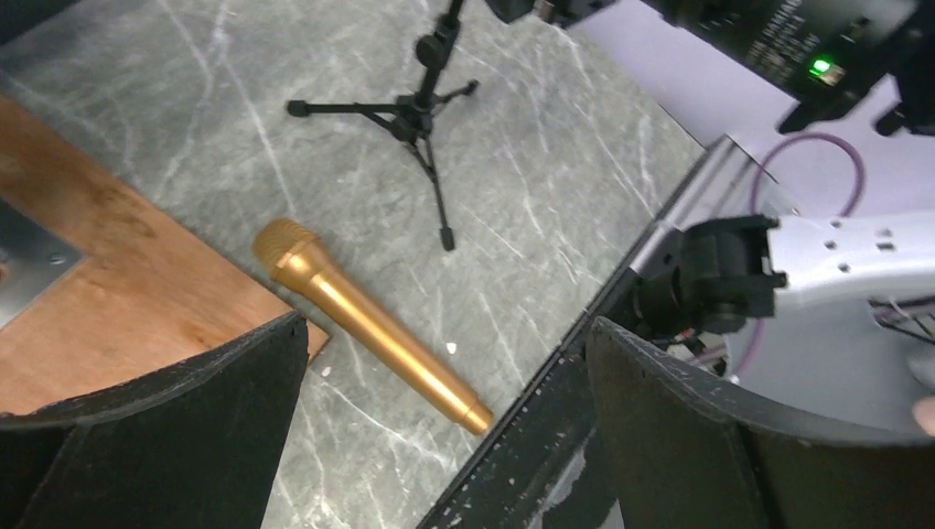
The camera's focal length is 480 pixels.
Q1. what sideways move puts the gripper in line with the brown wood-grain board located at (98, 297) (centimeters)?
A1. Approximately 25.7 cm to the left.

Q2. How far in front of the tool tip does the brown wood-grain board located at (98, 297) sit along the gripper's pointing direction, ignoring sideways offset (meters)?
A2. Around 0.112 m forward.

